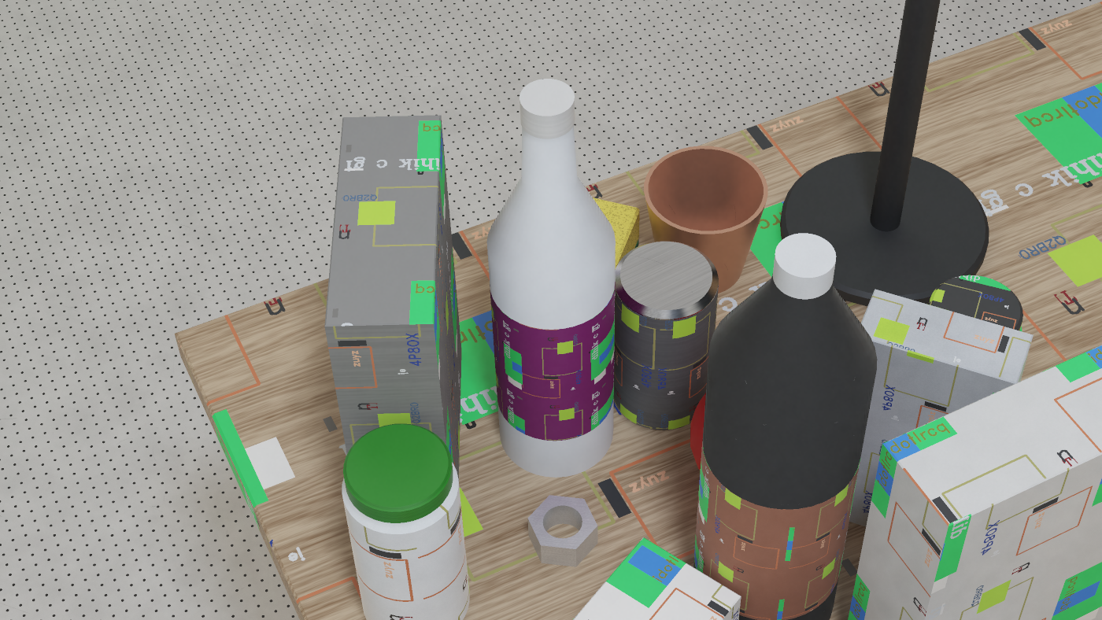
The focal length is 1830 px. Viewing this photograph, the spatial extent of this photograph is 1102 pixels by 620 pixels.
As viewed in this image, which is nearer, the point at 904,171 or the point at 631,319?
the point at 631,319

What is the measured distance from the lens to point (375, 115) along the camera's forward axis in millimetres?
2423

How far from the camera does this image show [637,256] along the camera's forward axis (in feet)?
3.815

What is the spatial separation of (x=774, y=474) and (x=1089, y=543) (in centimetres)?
19.4

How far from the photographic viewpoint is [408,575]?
105.5cm

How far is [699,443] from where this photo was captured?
1.153 m

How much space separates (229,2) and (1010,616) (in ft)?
5.902

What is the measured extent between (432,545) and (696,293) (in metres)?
0.236

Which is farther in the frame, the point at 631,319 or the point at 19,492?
the point at 19,492

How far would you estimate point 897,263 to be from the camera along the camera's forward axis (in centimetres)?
129.9

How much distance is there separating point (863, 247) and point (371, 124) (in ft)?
1.306

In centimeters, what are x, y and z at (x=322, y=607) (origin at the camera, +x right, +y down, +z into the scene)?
(-14.2, 18.5, 114.0)

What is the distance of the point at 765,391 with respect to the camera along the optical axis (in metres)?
0.934

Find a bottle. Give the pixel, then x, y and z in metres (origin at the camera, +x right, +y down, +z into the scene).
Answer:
(784, 438), at (0.120, 0.066, 0.947)

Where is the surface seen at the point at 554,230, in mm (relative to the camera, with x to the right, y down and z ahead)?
(2, -45, 1044)

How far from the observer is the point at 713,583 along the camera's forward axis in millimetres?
1067

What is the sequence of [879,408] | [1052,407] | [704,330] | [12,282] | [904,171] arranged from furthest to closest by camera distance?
[12,282] → [904,171] → [704,330] → [879,408] → [1052,407]

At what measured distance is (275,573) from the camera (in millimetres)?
1959

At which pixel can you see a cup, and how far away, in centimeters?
[708,204], 131.9 centimeters
